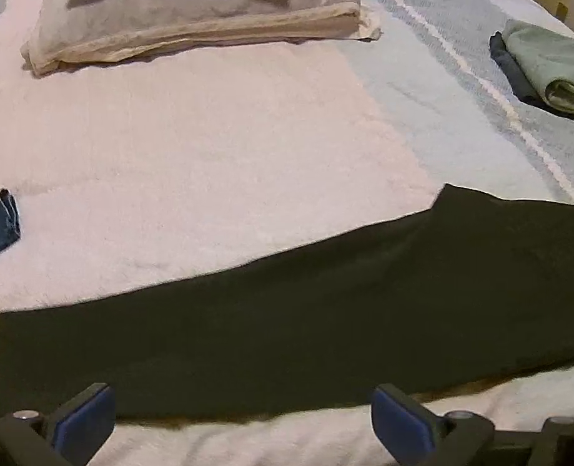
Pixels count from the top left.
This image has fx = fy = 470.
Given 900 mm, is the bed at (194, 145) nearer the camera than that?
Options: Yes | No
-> Yes
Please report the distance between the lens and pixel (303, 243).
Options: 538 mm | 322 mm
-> 538 mm
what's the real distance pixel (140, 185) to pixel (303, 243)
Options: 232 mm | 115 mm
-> 232 mm
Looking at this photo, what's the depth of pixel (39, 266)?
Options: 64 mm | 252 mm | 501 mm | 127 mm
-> 501 mm
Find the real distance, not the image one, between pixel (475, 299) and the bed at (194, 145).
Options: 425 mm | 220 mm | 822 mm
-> 425 mm
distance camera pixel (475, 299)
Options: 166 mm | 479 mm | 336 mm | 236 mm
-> 479 mm
